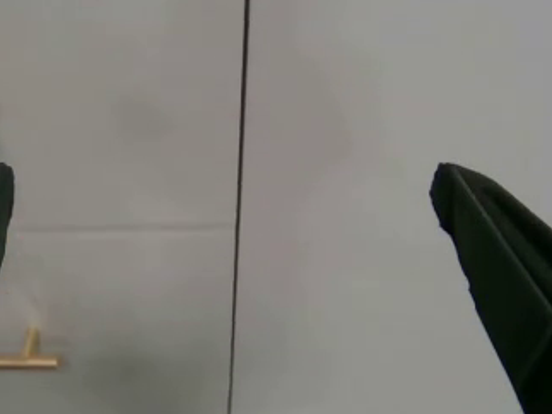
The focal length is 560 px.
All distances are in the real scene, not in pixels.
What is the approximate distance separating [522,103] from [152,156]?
0.21 metres

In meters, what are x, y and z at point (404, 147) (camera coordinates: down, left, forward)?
(-0.036, -0.074, 0.350)

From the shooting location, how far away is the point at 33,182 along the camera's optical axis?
1.069ft

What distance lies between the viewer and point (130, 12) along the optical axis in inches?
10.02

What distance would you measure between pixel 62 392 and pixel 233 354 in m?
0.17

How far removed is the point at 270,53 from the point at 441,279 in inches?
10.15

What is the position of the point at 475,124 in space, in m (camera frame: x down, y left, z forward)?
(-0.048, -0.113, 0.343)

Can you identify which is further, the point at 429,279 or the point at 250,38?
the point at 429,279

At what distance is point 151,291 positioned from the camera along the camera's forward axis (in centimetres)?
42.6

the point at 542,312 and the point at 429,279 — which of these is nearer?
the point at 542,312

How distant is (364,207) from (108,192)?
16.9cm

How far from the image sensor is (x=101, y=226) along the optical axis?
1.192 feet

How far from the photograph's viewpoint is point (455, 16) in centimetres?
28.6

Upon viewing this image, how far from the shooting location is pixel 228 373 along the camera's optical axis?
1.777 feet

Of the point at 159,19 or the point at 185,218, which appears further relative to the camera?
the point at 185,218

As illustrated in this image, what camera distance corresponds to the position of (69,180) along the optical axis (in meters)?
0.33

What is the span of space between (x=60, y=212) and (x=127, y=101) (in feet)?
0.33

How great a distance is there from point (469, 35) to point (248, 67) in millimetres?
110

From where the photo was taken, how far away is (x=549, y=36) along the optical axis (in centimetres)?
30.4

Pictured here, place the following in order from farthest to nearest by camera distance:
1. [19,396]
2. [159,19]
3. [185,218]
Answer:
1. [19,396]
2. [185,218]
3. [159,19]

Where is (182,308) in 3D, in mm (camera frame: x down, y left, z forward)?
(81, 76, 447)

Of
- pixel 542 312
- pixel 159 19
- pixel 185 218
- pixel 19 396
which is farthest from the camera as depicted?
pixel 19 396

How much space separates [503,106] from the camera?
0.34 m
